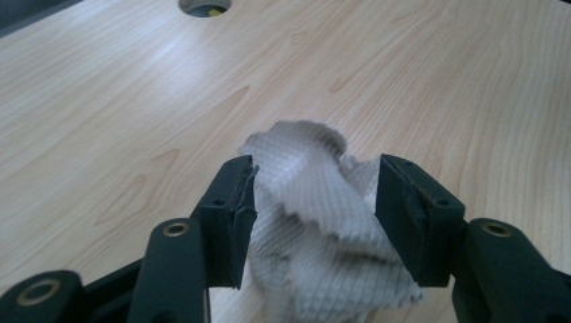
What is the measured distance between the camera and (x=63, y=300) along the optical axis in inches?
1.97

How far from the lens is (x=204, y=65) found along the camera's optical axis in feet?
0.75

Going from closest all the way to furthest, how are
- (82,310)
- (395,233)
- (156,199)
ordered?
(82,310) → (395,233) → (156,199)

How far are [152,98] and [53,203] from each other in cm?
8.9

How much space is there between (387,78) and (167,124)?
17.1 centimetres

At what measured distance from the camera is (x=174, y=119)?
199 millimetres

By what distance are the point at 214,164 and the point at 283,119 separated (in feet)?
0.19

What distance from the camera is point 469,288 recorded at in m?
0.06

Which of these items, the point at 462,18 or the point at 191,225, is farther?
the point at 462,18

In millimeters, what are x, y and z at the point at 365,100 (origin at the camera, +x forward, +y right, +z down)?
(221, 60, -47)

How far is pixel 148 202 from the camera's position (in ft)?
0.55

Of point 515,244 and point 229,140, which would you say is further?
point 229,140

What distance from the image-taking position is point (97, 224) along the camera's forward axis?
0.16 metres

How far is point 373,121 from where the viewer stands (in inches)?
8.27

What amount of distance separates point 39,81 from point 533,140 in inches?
14.19

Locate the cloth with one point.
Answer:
[317,207]

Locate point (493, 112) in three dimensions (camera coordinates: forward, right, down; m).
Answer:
(0.223, 0.160, -0.038)

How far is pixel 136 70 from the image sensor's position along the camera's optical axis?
22.1 cm
